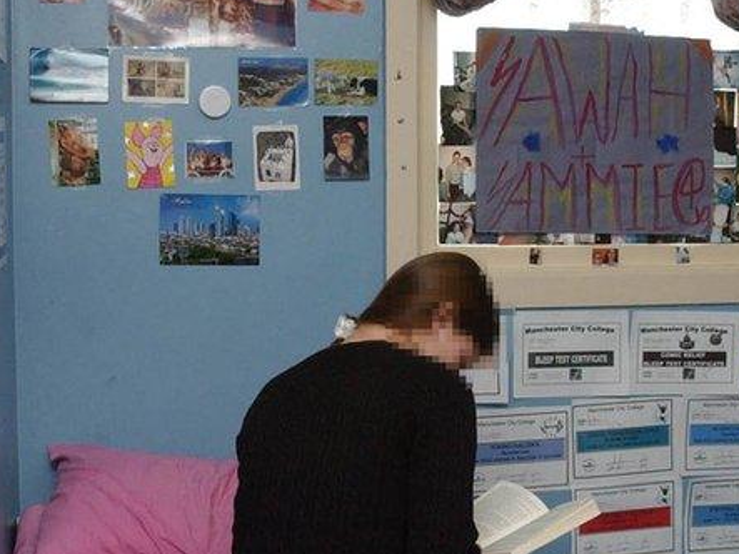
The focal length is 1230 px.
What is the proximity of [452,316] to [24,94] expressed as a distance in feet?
4.30

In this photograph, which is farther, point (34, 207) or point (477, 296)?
point (34, 207)

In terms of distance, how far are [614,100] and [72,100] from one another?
1.27 meters

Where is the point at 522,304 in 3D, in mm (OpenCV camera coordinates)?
(365, 66, 2920)

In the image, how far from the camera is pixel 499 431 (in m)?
2.94

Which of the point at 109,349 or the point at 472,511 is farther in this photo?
the point at 109,349

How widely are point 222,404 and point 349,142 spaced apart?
0.66m

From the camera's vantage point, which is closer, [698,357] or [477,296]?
[477,296]

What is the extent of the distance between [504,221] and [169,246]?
0.79 m

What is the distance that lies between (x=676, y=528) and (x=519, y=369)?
581 millimetres

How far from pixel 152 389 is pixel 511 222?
36.6 inches

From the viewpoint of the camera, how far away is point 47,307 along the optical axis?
9.05ft

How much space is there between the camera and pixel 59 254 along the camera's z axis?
2751 mm

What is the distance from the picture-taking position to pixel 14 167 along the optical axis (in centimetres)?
271

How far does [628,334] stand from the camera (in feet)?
9.75

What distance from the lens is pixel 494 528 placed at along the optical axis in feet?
6.39

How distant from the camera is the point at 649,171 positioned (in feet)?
9.87

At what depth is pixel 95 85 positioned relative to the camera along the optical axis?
9.00 ft

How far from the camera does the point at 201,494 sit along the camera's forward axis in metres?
2.58

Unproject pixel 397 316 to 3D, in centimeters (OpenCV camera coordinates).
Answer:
(4, 6, 185)

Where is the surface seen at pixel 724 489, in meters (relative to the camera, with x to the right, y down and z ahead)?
(0.89, 0.53, 3.05)
